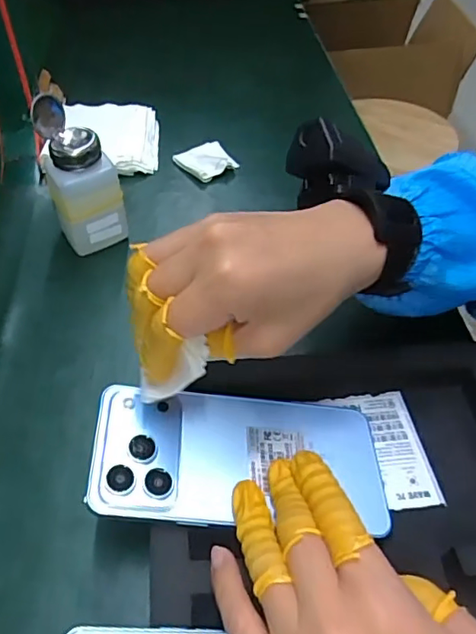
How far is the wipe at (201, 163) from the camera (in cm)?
56.0
